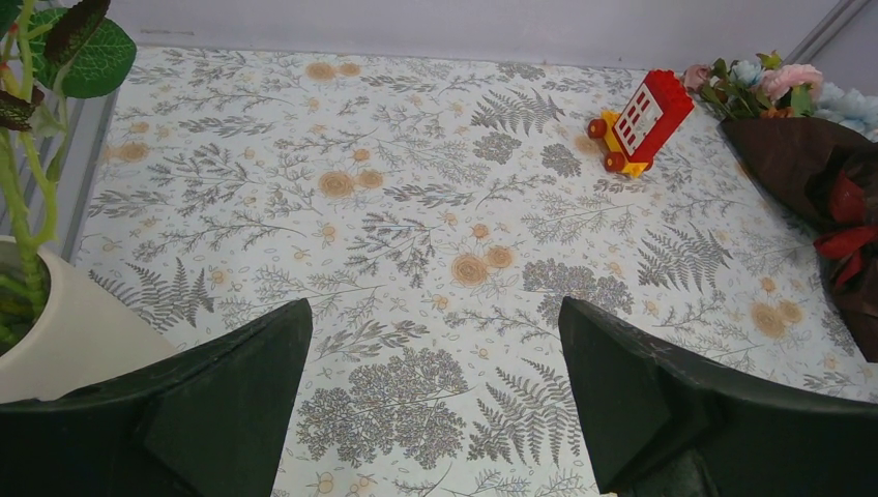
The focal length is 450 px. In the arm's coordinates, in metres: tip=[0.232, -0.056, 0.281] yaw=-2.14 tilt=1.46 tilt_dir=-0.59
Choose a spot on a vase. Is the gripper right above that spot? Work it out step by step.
Vase: pixel (72, 342)
Spot straight below the gripper: (378, 452)
Gap right in the image ~ -0.148 m
Gap up in the image ~ 0.007 m
Image right, in the arm's axes = (cos(yaw), sin(yaw)) = (cos(-2.14), sin(-2.14)) = (-0.539, -0.842)
Image up, in the arm's axes = (-sin(yaw), cos(yaw)) = (0.842, -0.539)
Move = gap right * image right + gap up * image up = -0.148 * (-0.539, -0.842) + 0.007 * (0.842, -0.539) = (0.086, 0.121) m
Target = tip + move = (0.232, -0.056) + (0.086, 0.121) = (0.318, 0.065) m
Distance to move = sqrt(0.086**2 + 0.121**2) = 0.148 m
Lined up (within 0.02 m)? 0.148 >= 0.02, so no
